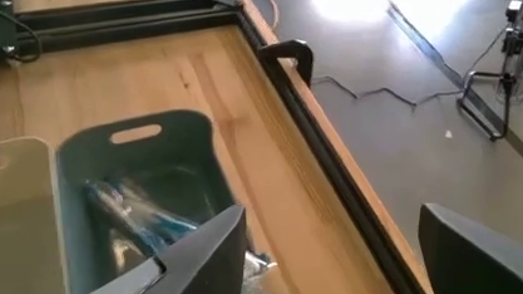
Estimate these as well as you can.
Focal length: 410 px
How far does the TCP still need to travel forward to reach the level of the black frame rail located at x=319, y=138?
~37.3 cm.
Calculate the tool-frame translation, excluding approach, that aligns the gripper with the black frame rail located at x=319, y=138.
Right by 1.0 cm / down by 10.7 cm.
